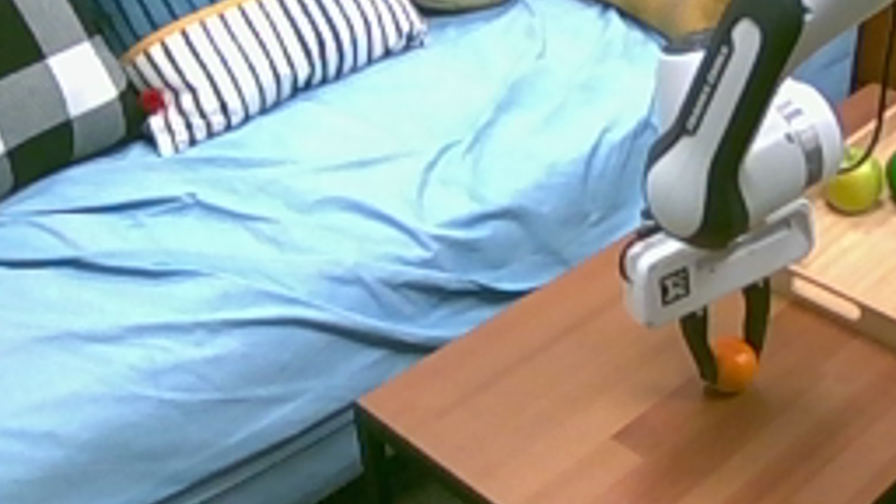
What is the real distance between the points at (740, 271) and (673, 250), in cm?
8.4
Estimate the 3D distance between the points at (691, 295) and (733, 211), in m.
0.211
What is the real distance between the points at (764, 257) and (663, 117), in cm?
18.9
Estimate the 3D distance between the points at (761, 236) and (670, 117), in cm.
17.0
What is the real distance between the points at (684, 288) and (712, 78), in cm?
28.3
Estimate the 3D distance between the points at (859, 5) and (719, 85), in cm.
11.9
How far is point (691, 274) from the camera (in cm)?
125.8
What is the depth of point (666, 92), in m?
1.176
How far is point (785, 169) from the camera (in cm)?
110.3
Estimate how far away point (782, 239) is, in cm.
130.2
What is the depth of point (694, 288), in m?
1.266
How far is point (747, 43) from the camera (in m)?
0.997
